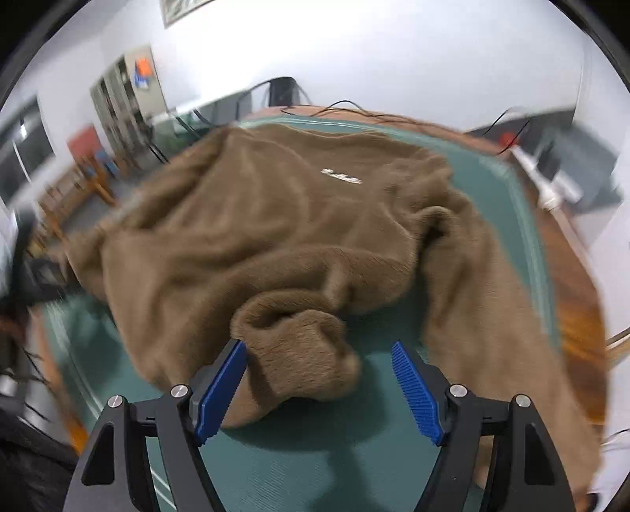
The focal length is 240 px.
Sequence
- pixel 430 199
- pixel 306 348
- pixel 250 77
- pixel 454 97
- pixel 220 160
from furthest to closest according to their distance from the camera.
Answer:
pixel 250 77
pixel 454 97
pixel 220 160
pixel 430 199
pixel 306 348

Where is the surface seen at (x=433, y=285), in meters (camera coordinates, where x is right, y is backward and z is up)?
(0.113, -0.222, -0.010)

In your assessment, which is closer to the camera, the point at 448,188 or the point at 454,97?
the point at 448,188

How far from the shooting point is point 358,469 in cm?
13.8

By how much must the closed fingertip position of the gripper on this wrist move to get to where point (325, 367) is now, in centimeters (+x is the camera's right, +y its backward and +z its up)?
(0.2, -0.1, -1.5)

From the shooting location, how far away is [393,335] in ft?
0.669

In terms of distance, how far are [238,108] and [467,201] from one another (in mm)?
2574

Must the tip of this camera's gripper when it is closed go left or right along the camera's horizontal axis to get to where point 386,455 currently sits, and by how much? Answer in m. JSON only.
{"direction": "right", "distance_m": 0.050}

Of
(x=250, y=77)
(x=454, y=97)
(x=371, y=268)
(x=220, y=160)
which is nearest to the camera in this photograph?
(x=371, y=268)

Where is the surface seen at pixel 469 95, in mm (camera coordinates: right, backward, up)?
(1156, -1204, 1393)

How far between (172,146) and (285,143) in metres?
3.089

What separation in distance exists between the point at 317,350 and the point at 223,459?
13.2cm

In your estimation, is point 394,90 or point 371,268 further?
point 394,90

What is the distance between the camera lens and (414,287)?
23.4 cm

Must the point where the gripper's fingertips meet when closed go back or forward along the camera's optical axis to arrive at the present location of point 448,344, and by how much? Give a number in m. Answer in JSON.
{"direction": "forward", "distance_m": 0.063}

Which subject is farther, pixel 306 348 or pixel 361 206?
pixel 361 206

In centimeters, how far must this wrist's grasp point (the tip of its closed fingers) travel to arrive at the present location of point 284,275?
6.9

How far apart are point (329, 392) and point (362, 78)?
7.063 feet

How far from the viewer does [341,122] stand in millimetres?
551

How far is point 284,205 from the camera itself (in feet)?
1.015

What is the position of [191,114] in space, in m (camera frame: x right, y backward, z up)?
(-1.363, -1.890, 1.728)

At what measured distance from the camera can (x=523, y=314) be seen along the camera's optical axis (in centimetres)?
18.9

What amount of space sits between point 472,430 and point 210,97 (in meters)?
2.762

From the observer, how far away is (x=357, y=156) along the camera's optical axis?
14.89 inches

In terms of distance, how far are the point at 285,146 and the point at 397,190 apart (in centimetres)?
24.6

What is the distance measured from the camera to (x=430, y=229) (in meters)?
0.238

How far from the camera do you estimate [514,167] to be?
0.419 metres
